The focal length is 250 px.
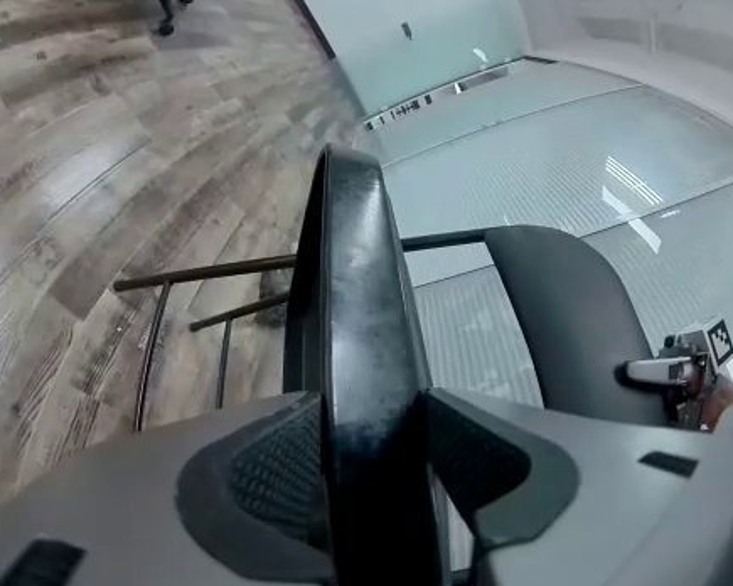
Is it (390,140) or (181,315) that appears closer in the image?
(181,315)

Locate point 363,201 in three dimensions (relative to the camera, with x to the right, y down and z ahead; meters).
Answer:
(-0.002, -0.049, 0.129)

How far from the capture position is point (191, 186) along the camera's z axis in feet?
2.249

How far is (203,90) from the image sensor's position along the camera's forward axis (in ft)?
2.438

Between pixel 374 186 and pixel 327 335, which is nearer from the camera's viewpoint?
pixel 327 335

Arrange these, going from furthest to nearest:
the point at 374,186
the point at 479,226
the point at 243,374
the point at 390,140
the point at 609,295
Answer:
the point at 390,140, the point at 479,226, the point at 243,374, the point at 609,295, the point at 374,186

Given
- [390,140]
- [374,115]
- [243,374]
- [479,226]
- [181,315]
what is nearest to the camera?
[181,315]

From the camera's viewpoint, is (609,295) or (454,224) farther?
(454,224)

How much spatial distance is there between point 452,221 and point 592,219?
51.9 cm

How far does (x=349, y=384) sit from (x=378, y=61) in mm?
3630

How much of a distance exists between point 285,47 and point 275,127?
1088 mm

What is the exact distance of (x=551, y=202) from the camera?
770 millimetres

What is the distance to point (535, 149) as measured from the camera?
0.987 m

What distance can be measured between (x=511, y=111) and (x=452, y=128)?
428mm

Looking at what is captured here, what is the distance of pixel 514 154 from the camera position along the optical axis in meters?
1.032

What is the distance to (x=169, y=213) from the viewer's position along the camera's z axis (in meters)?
0.609

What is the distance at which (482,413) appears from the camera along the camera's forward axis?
0.071 meters

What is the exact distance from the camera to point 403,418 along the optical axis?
3.89 inches

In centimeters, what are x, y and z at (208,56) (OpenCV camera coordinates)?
(-73.9, -104.3, 75.9)

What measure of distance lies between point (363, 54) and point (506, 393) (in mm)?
3589

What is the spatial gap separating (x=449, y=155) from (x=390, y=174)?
0.385m

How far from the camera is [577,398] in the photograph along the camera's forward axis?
0.234 m

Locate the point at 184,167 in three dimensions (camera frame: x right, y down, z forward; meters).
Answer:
(-0.594, -0.390, 0.666)
